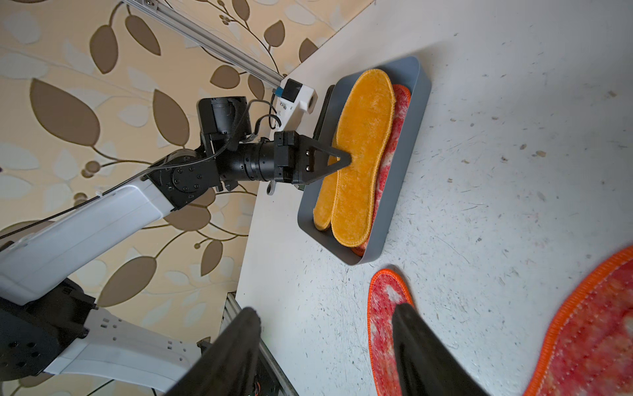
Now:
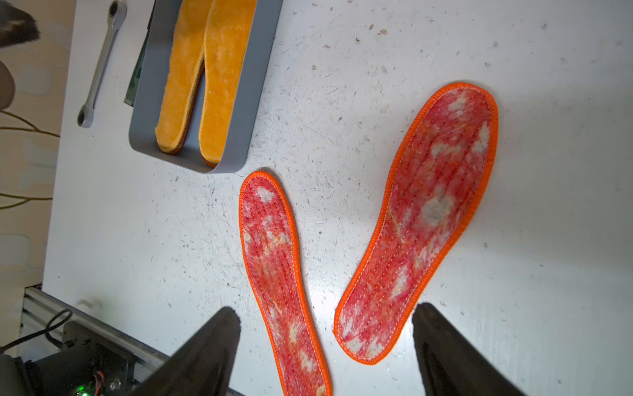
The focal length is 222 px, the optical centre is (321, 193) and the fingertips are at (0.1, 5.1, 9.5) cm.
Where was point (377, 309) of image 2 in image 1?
out of view
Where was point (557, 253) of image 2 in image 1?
out of view
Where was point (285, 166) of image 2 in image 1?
[414, 270]
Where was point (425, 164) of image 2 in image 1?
[612, 339]
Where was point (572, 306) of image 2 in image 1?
out of view
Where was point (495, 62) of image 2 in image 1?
out of view
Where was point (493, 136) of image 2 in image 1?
out of view
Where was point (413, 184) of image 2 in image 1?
[592, 360]
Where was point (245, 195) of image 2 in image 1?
[374, 287]
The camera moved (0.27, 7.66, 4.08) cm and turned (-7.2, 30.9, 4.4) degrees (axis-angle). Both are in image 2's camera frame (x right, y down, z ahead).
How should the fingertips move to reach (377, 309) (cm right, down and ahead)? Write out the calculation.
Match in image 1: out of view, so can't triangulate
Depth ≈ 19.8 cm
Right of the camera ≈ 5.1 cm
Down from the camera ≈ 9.6 cm
Offset = (right, down, depth) − fingertips = (5.1, 9.6, 19.8) − (0.1, 5.1, 9.5) = (5.0, 4.5, 10.3) cm
Would closing now pinch that exact spot? no
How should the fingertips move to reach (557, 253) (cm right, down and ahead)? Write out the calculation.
Match in image 1: out of view, so can't triangulate
Depth ≈ 16.0 cm
Right of the camera ≈ 17.1 cm
Down from the camera ≈ 4.1 cm
Offset = (right, down, depth) − fingertips = (17.1, 4.1, 16.0) − (0.1, 5.1, 9.5) = (17.0, -1.0, 6.5) cm
Would closing now pinch that exact spot? no
